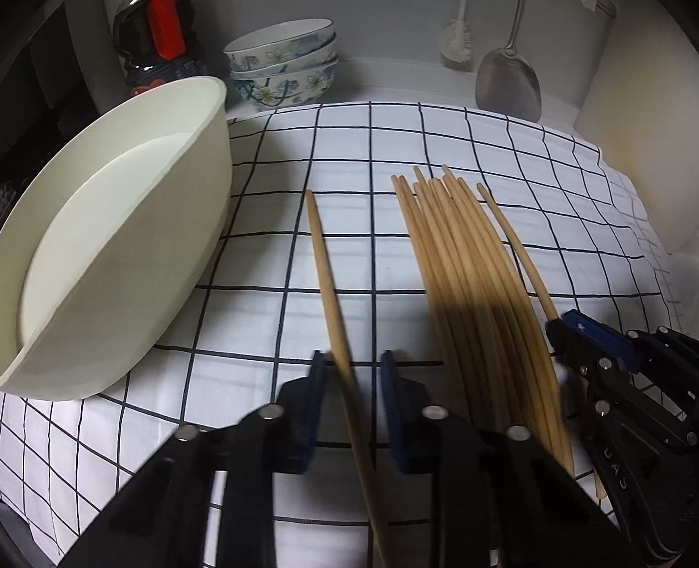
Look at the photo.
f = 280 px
Q1. Estimate depth: point x=476, y=352. (Unit: cm) Round it.
A1. Point x=476, y=352 appears at a camera distance of 13 cm.

Q2. Hey, which is nearer the camera, point x=203, y=223 or point x=351, y=512?
A2. Looking at point x=203, y=223 and point x=351, y=512, the camera sits closer to point x=351, y=512.

Q3. Is distance camera to point x=462, y=93 smaller than 20 cm? Write 1 for yes and 0 for no.
A3. 0

Q4. I'd like the distance from the camera to point x=203, y=203. (Unit: cm) Round it.
A4. From the lens, point x=203, y=203 is about 12 cm away.

Q5. How far apart, point to point, are point x=462, y=93 and point x=203, y=203 (cm)? Round it.
A5. The Euclidean distance from point x=462, y=93 to point x=203, y=203 measures 37 cm.

